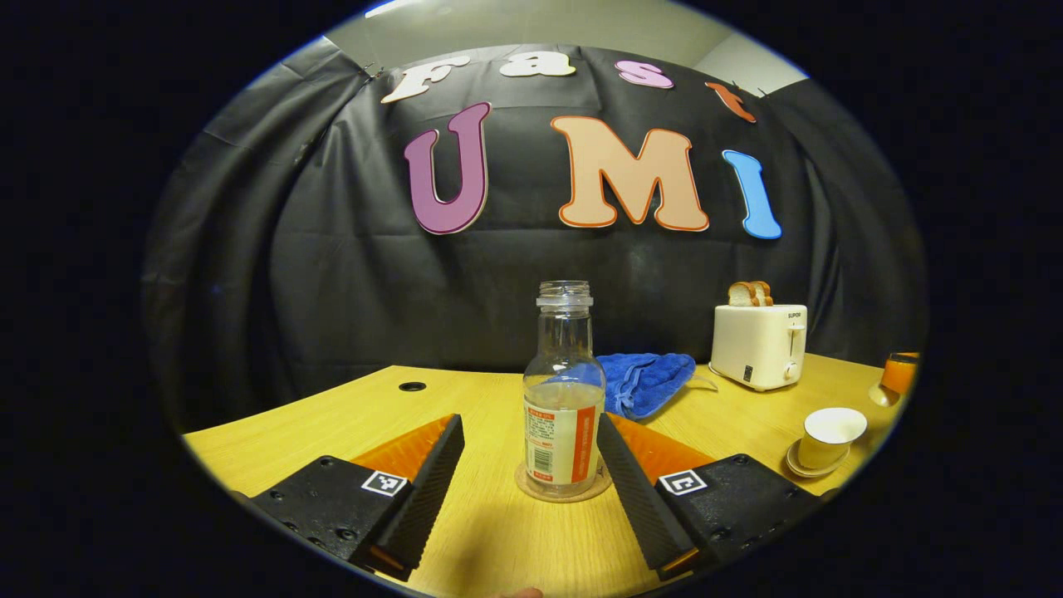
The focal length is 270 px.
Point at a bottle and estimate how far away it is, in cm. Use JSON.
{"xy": [562, 374], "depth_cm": 15.7}
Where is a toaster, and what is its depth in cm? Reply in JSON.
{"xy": [758, 333], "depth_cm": 30.3}
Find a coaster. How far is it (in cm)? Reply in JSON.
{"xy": [603, 480], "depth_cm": 17.3}
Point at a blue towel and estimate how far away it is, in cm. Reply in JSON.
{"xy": [648, 376], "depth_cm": 34.3}
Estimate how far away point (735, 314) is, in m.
0.374
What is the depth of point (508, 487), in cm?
17.8
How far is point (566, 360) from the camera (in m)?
0.161
